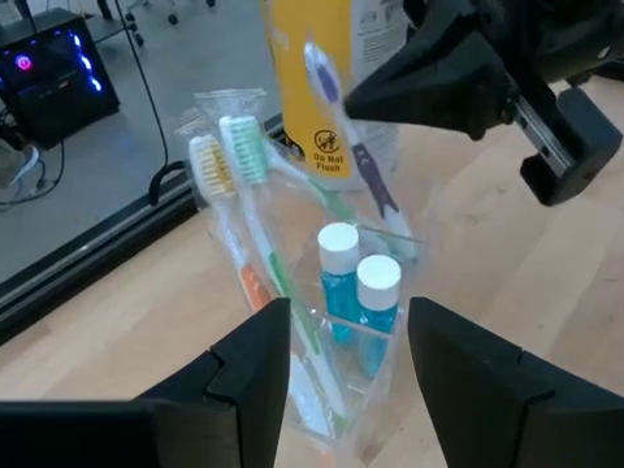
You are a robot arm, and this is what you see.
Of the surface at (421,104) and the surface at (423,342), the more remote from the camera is the surface at (421,104).
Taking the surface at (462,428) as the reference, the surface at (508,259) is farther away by 10.0 inches.
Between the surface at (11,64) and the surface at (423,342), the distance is 94.2 inches.
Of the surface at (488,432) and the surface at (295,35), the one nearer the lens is the surface at (488,432).
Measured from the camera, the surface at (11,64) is 73.9 inches away.
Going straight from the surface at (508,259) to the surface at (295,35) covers 9.3 inches.
